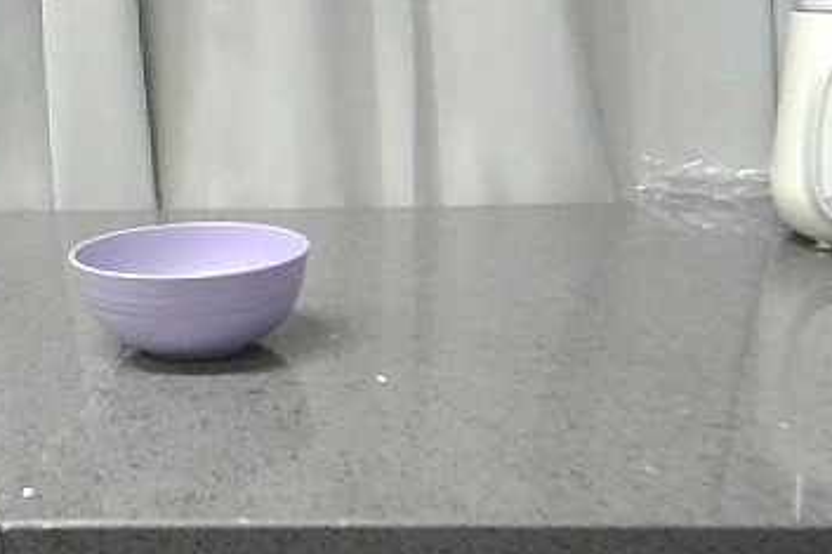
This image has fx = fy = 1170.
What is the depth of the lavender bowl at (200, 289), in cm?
61.5
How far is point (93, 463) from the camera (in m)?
0.511
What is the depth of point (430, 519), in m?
0.453
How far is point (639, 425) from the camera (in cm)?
53.6
